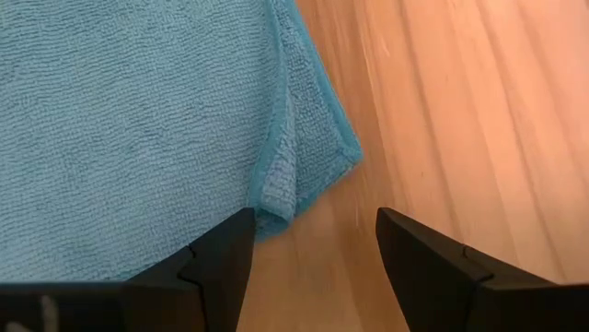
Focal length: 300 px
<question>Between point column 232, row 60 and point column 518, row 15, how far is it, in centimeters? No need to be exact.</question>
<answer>14 centimeters</answer>
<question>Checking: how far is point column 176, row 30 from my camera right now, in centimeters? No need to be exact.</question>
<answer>13 centimeters</answer>
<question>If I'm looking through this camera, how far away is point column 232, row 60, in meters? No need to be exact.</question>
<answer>0.13 meters</answer>
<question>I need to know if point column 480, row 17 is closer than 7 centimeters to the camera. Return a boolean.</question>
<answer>false</answer>
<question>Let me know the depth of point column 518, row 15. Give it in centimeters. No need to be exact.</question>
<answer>15 centimeters</answer>
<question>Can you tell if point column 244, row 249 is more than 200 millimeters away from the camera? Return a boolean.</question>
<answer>false</answer>
